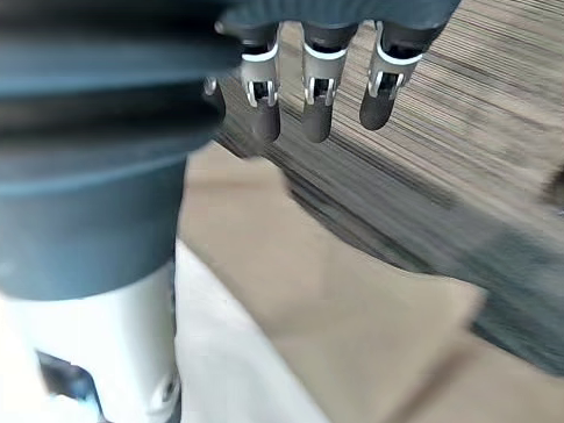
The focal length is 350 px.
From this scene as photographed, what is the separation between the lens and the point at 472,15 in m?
0.595

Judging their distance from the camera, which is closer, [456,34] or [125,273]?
[125,273]

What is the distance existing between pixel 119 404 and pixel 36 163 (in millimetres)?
50

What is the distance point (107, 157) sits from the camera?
0.170 ft

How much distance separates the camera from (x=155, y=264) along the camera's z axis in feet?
0.218

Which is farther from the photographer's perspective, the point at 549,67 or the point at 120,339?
the point at 549,67

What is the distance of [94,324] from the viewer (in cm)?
6.3

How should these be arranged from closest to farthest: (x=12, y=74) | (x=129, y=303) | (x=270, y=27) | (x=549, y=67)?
(x=12, y=74)
(x=129, y=303)
(x=270, y=27)
(x=549, y=67)

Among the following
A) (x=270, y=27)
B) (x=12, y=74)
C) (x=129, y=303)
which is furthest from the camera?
(x=270, y=27)

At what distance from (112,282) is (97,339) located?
12 mm

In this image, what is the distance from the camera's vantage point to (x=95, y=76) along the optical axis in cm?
4.7

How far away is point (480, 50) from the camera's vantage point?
1.939ft

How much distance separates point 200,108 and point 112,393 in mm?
57

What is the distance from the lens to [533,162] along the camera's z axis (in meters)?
0.549

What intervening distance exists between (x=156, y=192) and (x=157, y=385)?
0.042m

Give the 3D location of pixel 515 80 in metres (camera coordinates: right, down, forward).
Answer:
(0.377, -0.211, 0.561)

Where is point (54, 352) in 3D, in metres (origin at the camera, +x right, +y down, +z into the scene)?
(-0.041, 0.026, 0.064)

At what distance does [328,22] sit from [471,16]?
2.207 feet

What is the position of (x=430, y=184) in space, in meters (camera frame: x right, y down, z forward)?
(0.275, -0.050, 0.642)

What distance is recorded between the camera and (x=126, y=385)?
69 mm

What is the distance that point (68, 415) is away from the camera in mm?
69

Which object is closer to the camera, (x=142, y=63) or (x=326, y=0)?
(x=142, y=63)
